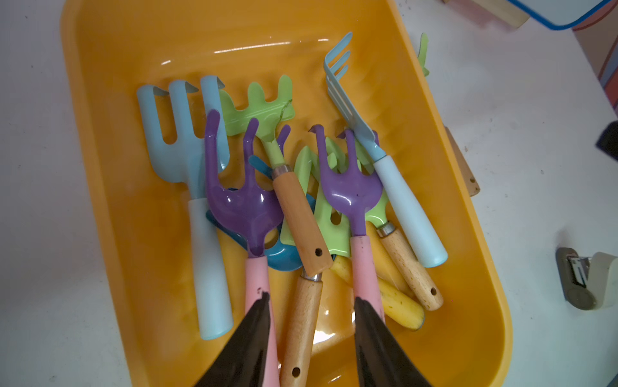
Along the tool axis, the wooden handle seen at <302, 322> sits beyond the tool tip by 5 centimeters.
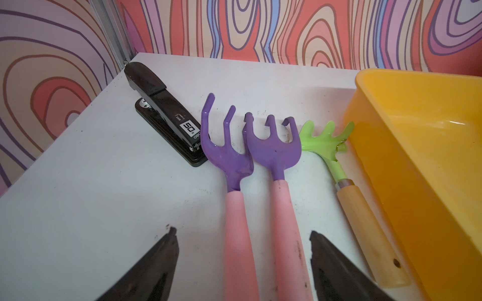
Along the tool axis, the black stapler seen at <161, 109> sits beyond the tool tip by 13 centimeters.
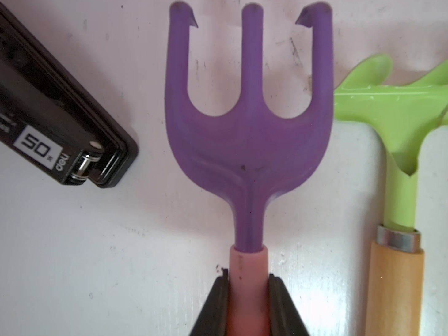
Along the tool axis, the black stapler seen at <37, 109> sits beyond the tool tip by 4 centimeters.
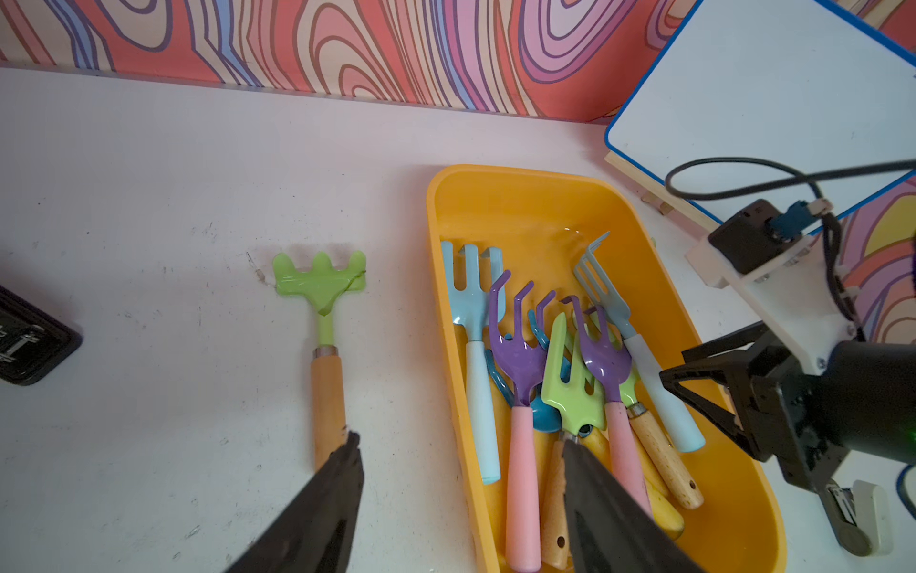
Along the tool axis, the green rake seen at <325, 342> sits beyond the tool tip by 15 centimeters.
